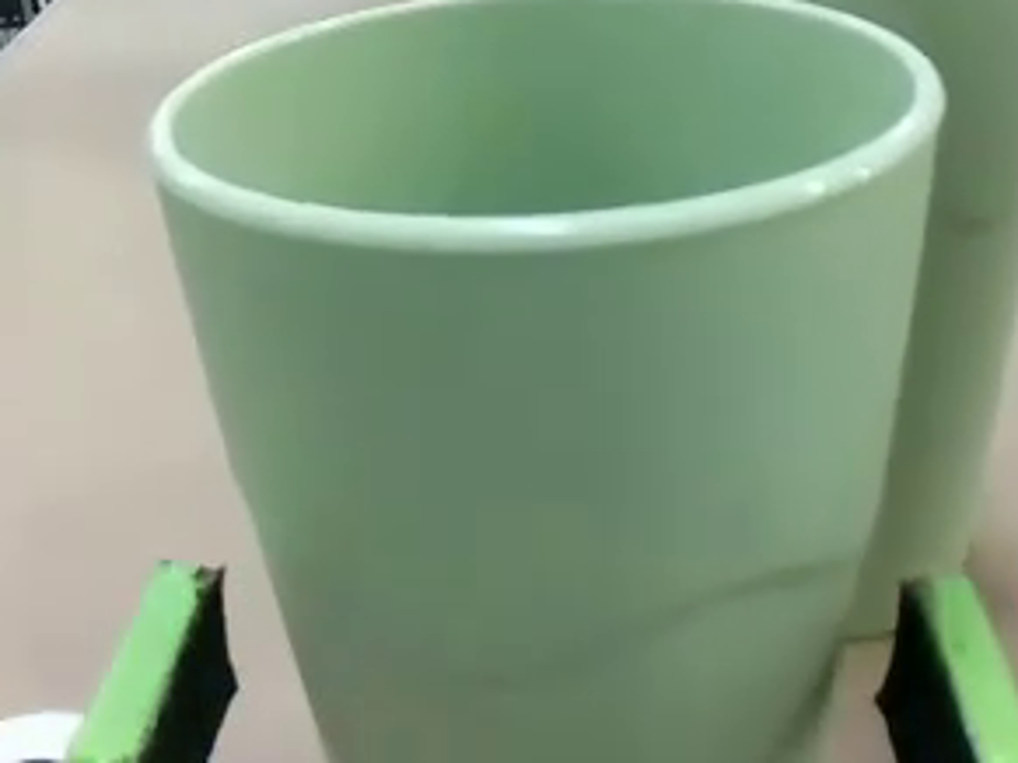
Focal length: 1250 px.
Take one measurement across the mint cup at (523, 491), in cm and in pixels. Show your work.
Physical size ≈ 7.0 cm
Endpoints: (243, 491), (879, 491)
Size in the image = 879 − 243 = 636 px
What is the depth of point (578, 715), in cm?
12.6
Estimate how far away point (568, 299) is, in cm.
10.3
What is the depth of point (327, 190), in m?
0.167
